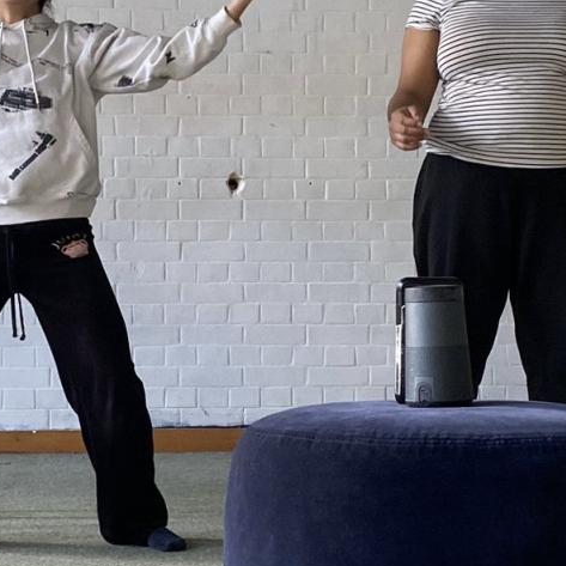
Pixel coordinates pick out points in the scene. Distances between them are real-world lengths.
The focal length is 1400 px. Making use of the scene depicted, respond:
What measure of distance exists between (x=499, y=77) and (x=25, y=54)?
3.78 feet

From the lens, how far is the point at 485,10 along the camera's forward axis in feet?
10.3

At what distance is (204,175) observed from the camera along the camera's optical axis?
556 cm

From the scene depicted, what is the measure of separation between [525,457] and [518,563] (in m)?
0.12

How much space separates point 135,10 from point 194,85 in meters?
0.38

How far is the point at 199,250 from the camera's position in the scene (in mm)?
5559

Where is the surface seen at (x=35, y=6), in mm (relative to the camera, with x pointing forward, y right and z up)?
(3494, -628, 701)

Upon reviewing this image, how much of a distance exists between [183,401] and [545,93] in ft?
9.13

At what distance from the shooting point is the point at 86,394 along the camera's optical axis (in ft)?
10.8

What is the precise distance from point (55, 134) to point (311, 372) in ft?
8.17

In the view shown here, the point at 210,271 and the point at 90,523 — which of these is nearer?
the point at 90,523

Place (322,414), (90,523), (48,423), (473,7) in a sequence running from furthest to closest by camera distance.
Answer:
(48,423)
(90,523)
(473,7)
(322,414)

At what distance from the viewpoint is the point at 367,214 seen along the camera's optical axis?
563cm

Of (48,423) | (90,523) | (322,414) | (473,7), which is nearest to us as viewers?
(322,414)

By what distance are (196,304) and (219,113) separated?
30.4 inches

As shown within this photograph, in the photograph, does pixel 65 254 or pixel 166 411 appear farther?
pixel 166 411

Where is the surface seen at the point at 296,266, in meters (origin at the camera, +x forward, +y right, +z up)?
(5.60, 0.05, 0.07)

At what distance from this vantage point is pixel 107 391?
10.7 ft

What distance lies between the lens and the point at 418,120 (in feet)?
9.58

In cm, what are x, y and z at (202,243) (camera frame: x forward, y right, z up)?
(556, -32, 16)

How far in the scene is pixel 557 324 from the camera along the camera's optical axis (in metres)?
3.04

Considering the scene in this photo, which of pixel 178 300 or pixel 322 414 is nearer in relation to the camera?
pixel 322 414

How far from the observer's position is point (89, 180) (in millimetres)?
3350
